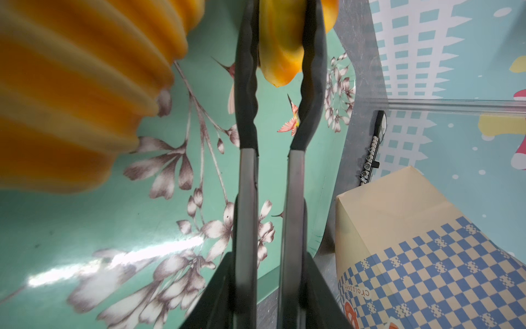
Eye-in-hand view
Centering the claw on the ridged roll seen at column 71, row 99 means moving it 2.2 in left and 3.1 in up.
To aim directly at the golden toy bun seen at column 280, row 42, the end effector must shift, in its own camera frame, up.
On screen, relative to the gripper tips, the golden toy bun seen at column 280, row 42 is higher.
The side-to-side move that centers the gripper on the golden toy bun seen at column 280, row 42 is 0.4 in right.
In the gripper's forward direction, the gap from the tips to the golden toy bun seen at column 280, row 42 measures 2.4 in.
